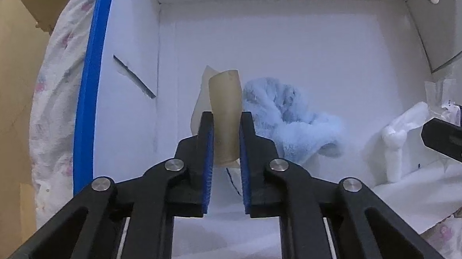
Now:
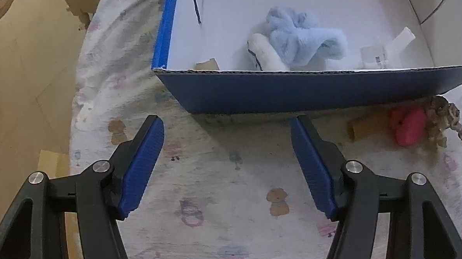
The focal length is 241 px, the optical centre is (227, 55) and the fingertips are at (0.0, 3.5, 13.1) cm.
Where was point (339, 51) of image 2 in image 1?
[338, 152]
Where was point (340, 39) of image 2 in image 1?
[340, 140]
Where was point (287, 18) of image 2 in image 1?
[268, 103]
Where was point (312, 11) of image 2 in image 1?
[300, 80]
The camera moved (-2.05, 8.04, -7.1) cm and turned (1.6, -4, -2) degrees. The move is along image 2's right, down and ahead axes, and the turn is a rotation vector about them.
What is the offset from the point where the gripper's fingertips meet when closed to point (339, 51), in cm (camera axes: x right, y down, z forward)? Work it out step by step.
In image 1: (338, 152)
Lens distortion: too large to triangulate
Depth ≈ 21.1 cm
Right of the camera ≈ 10.6 cm
Down from the camera ≈ -0.4 cm
Offset = (right, down, depth) − fingertips = (10.6, -0.4, 21.1) − (0.0, 3.5, 13.1) = (10.6, -3.9, 8.0) cm
Is that point where the fingertips would close? no
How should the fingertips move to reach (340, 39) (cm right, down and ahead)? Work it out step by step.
In image 1: (340, 140)
Lens distortion: too large to triangulate
Depth ≈ 20.8 cm
Right of the camera ≈ 10.6 cm
Down from the camera ≈ -1.5 cm
Offset = (right, down, depth) − fingertips = (10.6, -1.5, 20.8) − (0.0, 3.5, 13.1) = (10.6, -5.0, 7.7) cm
Is that point where the fingertips would close? no
